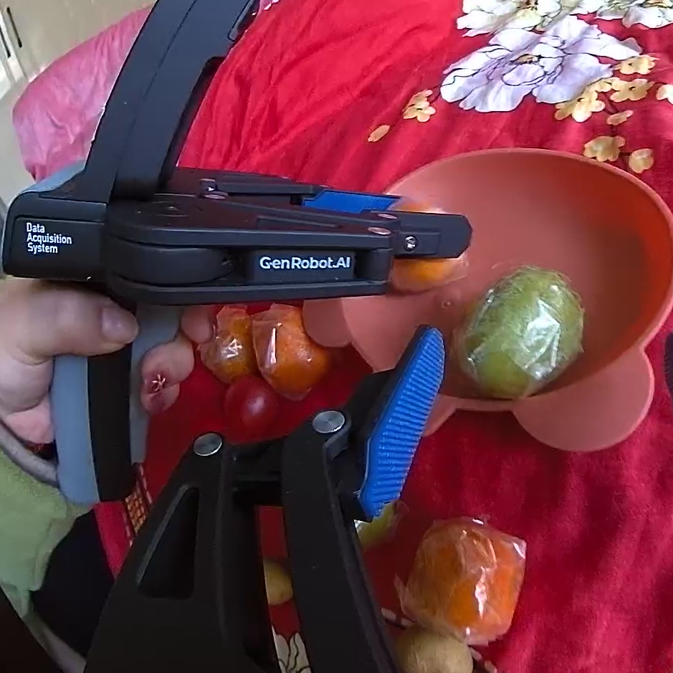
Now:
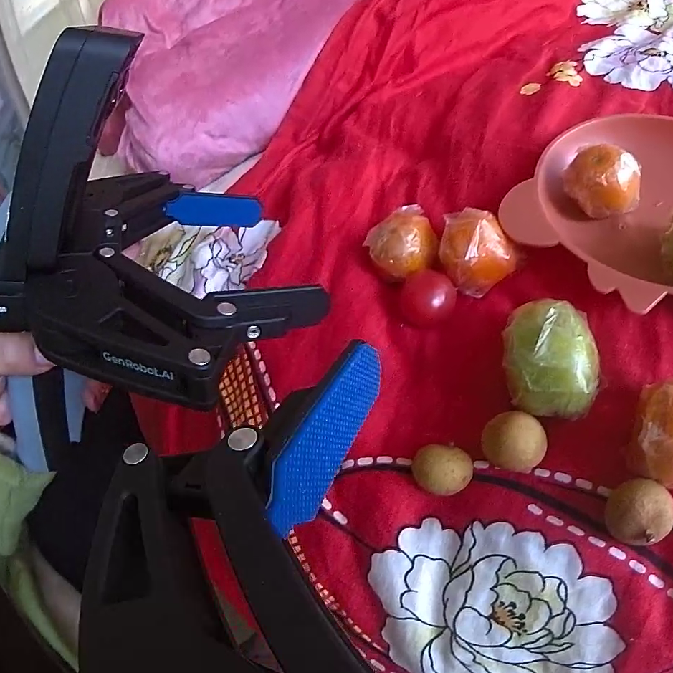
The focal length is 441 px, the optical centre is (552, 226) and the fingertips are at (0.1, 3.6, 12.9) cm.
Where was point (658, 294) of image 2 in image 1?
[446, 409]
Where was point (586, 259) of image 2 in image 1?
[373, 364]
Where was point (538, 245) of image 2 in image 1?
[335, 346]
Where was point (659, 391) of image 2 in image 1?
[425, 545]
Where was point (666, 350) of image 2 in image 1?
[468, 476]
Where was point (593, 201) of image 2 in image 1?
[398, 281]
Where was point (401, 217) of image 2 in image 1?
[224, 318]
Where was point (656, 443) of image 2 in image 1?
[409, 609]
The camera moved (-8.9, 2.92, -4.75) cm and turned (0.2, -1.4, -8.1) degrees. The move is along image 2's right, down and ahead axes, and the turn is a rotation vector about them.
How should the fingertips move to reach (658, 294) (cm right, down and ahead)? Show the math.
Match in image 1: (446, 409)
Lens distortion: significant, but it mostly cancels in the depth
Without the rotation = (446, 409) rotated by (-0.2, 1.4, 8.1) degrees = (433, 394)
Parallax in x = 433 - 658 = -225 px
Pixels from centre = 433 - 552 = -119 px
Depth = (focal length × move right - pixels from centre × move ahead) / parallax = (441 × (-8.9) - (-119) × (-4.75)) / (-225) = (-3924.9 - 565.25) / (-225) = -4490.15 / (-225) = 20.0 cm
Right of the camera ≈ 4.9 cm
Down from the camera ≈ 3.2 cm
Offset = (right, down, depth) - fingertips = (4.9, 3.2, 20.0) - (0.1, 3.6, 12.9) = (4.8, -0.4, 7.1) cm
Is that point where the fingertips would close? no
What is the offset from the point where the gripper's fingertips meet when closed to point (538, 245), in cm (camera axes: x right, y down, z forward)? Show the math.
Match in image 1: (335, 346)
Lens distortion: too large to triangulate
Estimated depth ≈ 21.6 cm
Right of the camera = (x - centre x) × depth / focal length = (538 - 552) × 21.6 / 441 = -0.7 cm
Down from the camera = (y - centre y) × depth / focal length = (245 - 226) × 21.6 / 441 = 0.9 cm
Offset = (right, down, depth) - fingertips = (-0.7, 0.9, 21.6) - (0.1, 3.6, 12.9) = (-0.8, -2.7, 8.7) cm
Is that point where the fingertips would close? no
